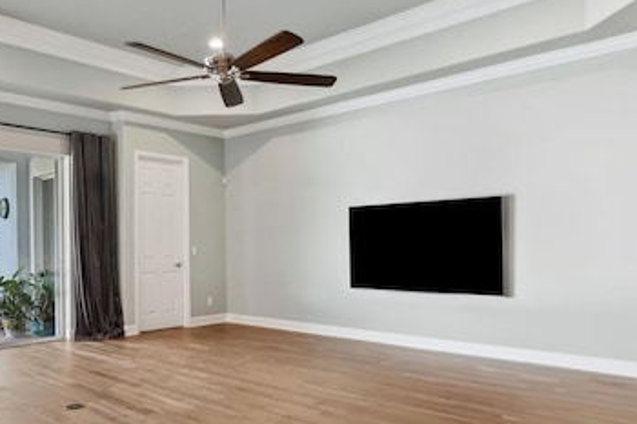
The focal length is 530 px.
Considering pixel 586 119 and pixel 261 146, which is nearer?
pixel 586 119

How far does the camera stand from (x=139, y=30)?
5329 mm

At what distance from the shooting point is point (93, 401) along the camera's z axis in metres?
3.77

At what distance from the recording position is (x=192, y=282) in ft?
24.5

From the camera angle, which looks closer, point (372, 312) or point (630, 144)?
point (630, 144)

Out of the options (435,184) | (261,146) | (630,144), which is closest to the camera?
(630,144)

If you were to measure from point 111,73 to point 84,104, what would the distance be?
1.82ft

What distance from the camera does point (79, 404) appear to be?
3.66 meters

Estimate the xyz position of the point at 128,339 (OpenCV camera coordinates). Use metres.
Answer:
(-2.43, 1.62, 6.34)

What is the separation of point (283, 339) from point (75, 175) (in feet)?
10.8

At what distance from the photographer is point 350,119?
6774mm

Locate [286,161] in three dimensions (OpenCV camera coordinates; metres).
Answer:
(-0.49, -0.69, 7.36)

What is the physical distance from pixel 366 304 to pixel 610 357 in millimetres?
2475

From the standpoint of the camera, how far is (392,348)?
6.05 metres

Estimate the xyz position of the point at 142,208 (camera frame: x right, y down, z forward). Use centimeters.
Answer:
(-243, -5, 698)

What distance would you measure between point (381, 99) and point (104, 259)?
12.9ft

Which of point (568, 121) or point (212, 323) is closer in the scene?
point (568, 121)

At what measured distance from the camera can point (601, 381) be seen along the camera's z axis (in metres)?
4.78

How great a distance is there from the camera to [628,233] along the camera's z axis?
199 inches

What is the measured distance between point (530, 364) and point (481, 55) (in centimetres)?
294

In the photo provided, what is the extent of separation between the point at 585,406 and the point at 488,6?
137 inches

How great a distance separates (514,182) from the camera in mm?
5639

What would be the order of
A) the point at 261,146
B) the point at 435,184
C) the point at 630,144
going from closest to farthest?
1. the point at 630,144
2. the point at 435,184
3. the point at 261,146
